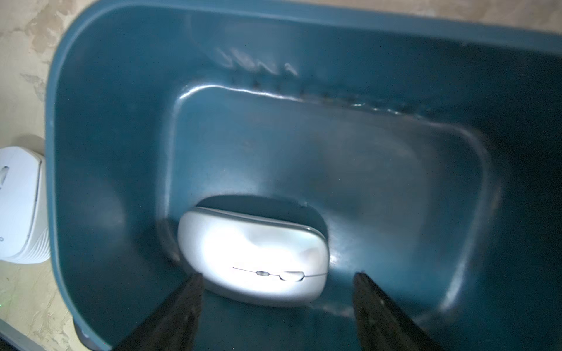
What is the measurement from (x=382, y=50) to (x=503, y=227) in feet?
0.390

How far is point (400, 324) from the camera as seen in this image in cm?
6.4

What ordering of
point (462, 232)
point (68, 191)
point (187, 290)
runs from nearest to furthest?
point (187, 290)
point (68, 191)
point (462, 232)

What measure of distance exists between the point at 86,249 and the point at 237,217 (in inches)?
3.34

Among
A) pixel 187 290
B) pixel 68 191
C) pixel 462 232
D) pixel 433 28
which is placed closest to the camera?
pixel 433 28

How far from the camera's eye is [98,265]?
4.52 inches

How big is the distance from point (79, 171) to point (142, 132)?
0.132ft

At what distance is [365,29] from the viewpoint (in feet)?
0.215

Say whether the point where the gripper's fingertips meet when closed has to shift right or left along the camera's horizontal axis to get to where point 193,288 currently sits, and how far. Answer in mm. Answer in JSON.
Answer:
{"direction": "left", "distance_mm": 38}

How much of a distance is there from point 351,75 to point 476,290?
139 millimetres

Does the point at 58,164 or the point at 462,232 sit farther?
the point at 462,232

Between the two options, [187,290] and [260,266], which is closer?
[187,290]

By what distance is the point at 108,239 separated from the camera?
0.398ft

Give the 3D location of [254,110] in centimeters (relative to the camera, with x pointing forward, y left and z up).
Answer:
(13.7, 1.6, 4.1)

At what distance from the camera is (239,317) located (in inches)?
5.18

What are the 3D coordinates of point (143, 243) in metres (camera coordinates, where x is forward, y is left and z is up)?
(0.142, 0.096, -0.047)

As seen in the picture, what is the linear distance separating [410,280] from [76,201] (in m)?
0.210

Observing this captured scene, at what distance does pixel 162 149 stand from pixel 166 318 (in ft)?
0.371

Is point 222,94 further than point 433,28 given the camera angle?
Yes

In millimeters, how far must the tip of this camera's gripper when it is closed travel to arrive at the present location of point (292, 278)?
34

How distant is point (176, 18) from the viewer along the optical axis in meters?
0.083

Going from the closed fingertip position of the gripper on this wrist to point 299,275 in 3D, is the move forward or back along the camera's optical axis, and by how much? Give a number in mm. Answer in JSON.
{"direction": "forward", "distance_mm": 31}

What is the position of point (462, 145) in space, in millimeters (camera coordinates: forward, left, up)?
(119, -111, 16)

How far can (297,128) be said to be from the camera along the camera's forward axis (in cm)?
13.4

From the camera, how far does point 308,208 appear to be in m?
0.141

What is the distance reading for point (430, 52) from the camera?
0.230 ft

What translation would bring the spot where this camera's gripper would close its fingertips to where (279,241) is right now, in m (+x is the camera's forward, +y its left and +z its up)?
(0.029, 0.000, 0.011)
